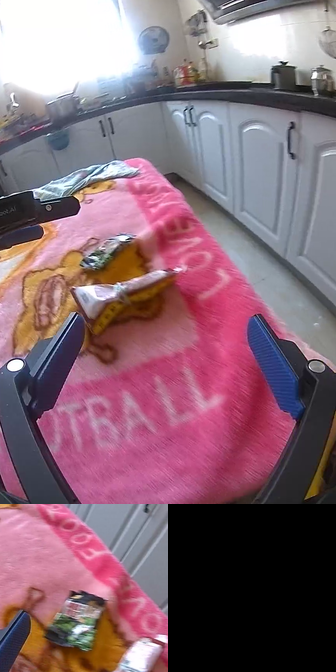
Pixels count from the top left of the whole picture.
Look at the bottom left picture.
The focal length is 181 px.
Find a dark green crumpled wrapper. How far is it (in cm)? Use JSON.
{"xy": [76, 626], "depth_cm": 19.3}
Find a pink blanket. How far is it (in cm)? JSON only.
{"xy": [27, 554], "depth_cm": 26.0}
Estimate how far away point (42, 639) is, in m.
0.180
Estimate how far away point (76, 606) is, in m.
0.210
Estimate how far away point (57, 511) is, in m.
0.375
